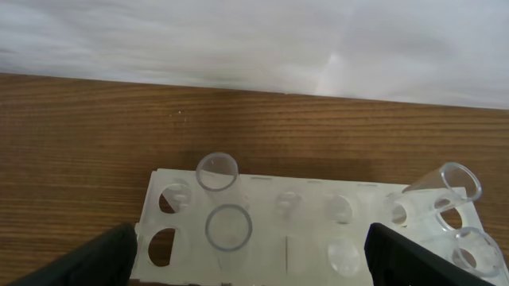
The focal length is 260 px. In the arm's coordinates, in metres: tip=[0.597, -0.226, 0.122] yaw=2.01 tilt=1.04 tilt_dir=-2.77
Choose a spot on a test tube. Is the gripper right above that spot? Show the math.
Test tube: at (406, 206)
Spot straight below the gripper: (244, 254)
Offset right in the image ≈ 0.086 m
Offset up in the image ≈ 0.027 m
Image right, in the arm's axes = (cos(yaw), sin(yaw)) = (cos(2.01), sin(2.01)) = (-0.425, 0.905)
Image up, in the arm's axes = (-sin(yaw), cos(yaw)) = (-0.905, -0.425)
Move = offset right · image right + offset up · image up = 0.086 · (-0.425, 0.905) + 0.027 · (-0.905, -0.425) = (-0.061, 0.066) m
Goal = tip + move = (0.597, -0.226) + (-0.061, 0.066) = (0.536, -0.160) m
Distance to move = √((-0.061)² + 0.066²) = 0.090 m
Lined up (within 0.02 m)? 0.090 ≥ 0.02, so no
